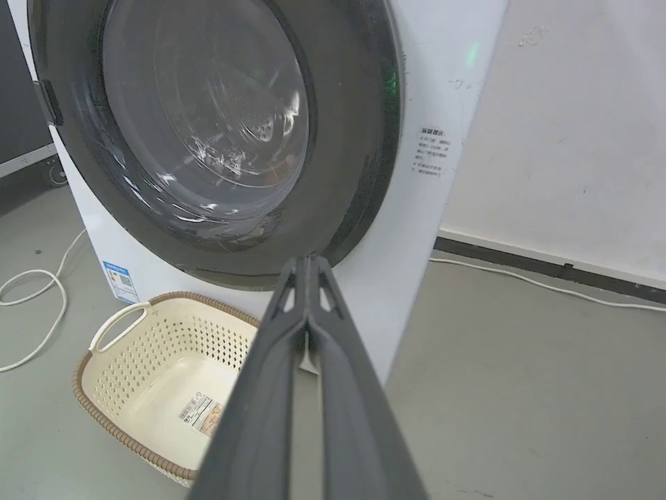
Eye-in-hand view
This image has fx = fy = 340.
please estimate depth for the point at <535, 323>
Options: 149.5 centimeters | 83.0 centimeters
83.0 centimeters
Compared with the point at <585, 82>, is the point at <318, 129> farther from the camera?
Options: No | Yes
No
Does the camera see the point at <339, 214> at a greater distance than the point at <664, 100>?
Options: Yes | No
No
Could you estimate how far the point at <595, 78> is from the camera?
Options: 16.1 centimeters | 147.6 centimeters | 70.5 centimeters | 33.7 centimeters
70.5 centimeters
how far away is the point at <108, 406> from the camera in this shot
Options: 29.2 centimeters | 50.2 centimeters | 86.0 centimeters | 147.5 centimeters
50.2 centimeters
